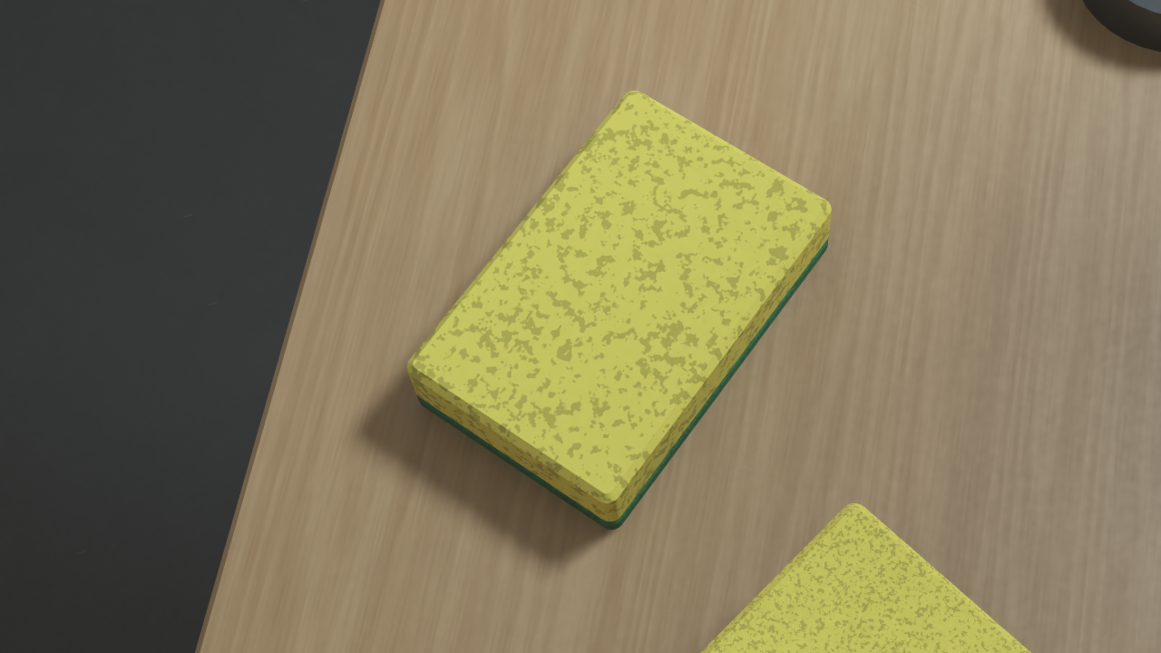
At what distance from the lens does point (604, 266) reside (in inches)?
21.40

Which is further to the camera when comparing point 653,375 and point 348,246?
point 348,246

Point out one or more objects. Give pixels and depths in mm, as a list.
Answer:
- sponge (621, 307): 538 mm

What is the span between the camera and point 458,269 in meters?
0.57

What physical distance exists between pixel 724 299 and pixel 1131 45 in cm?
15.9

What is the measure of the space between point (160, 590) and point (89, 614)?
55 millimetres

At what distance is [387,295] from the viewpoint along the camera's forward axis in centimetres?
57.3

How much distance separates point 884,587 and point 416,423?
0.15 metres

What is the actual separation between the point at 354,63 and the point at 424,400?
111.5 cm

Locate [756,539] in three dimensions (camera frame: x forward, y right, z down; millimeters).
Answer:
(533, 49, 59)

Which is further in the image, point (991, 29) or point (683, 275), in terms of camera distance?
point (991, 29)

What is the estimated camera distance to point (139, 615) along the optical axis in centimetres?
144.2

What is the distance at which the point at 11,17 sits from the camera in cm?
167.6

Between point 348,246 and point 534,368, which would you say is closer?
point 534,368

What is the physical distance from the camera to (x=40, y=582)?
1458 millimetres

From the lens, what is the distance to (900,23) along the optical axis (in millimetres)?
599

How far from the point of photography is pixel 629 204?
0.55 m

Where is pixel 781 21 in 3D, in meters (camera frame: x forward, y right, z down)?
(0.603, 0.062, -0.095)
